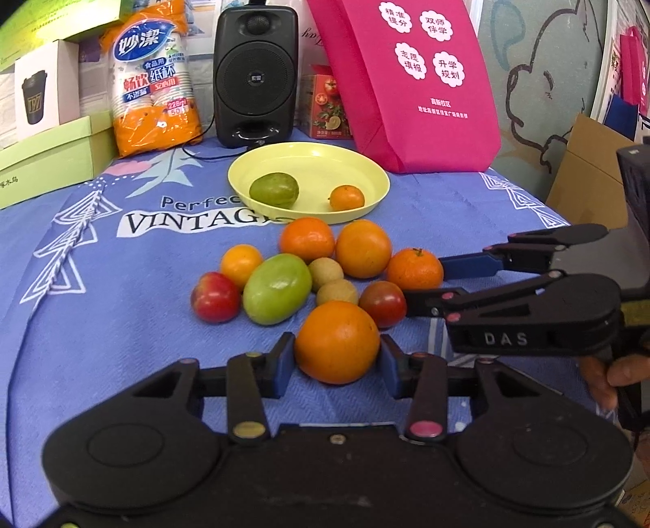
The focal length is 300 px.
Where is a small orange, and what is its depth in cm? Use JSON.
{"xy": [346, 197], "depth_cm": 28.2}
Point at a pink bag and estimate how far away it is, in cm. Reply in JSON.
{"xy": [418, 81], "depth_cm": 39.9}
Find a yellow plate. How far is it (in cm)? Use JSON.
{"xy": [345, 162], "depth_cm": 39.0}
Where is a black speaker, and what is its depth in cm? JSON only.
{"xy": [255, 73], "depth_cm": 36.0}
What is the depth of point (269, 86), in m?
0.38
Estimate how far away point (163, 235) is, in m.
0.24
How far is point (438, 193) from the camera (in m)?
0.38
